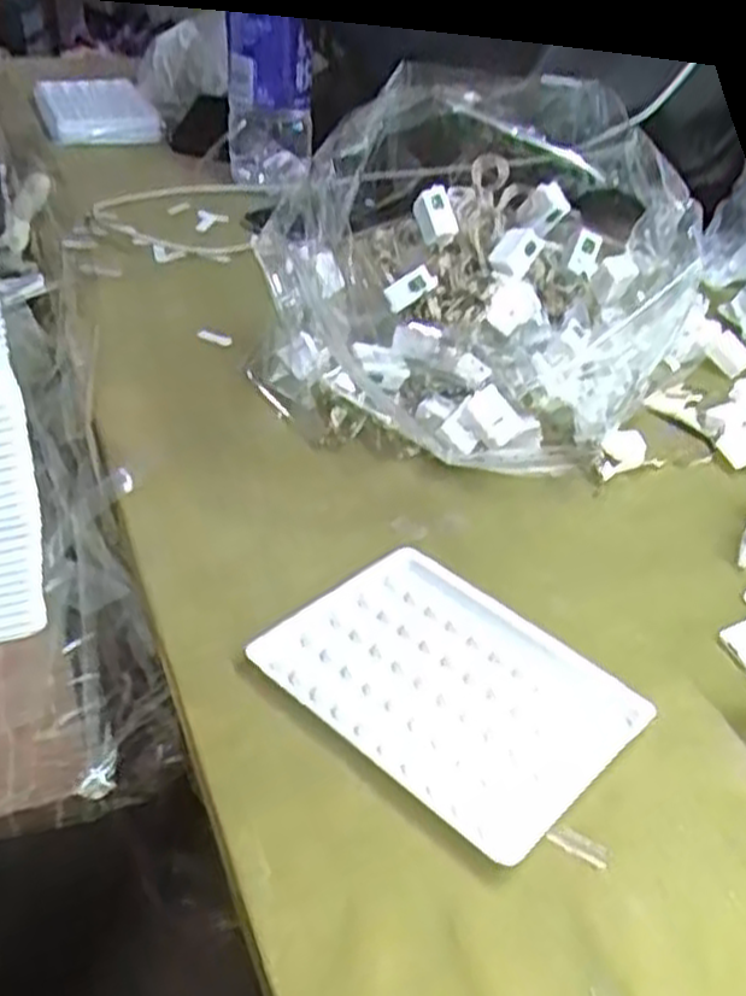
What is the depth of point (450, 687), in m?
0.359
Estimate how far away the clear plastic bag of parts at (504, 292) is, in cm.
50.4
